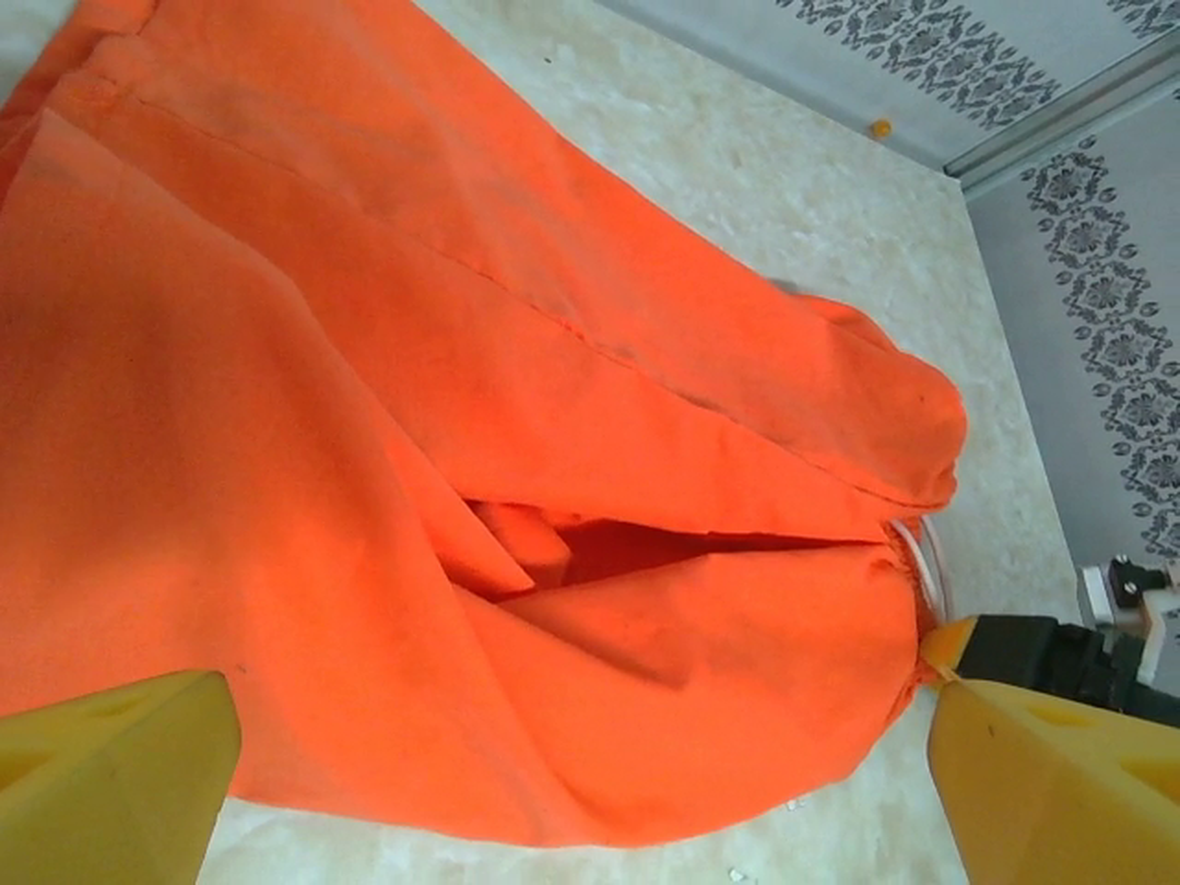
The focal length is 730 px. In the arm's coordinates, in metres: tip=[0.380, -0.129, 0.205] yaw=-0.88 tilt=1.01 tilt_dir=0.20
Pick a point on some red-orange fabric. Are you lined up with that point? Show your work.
Red-orange fabric: at (399, 428)
Spot straight below the gripper: (273, 728)
Gap right in the image ≈ 0.025 m
Gap up in the image ≈ 0.095 m
Image right, in the arm's axes = (cos(yaw), sin(yaw)) = (cos(-0.88), sin(-0.88)) = (0.637, -0.771)
Image up, in the arm's axes = (-sin(yaw), cos(yaw)) = (0.771, 0.637)
Move = gap right × image right + gap up × image up = 0.025 × (0.637, -0.771) + 0.095 × (0.771, 0.637) = (0.089, 0.041) m
Target = tip + move = (0.380, -0.129) + (0.089, 0.041) = (0.469, -0.088) m
Length of the move = √(0.089² + 0.041²) = 0.098 m
Lined up (within 0.02 m)? 0.098 ≥ 0.02, so no
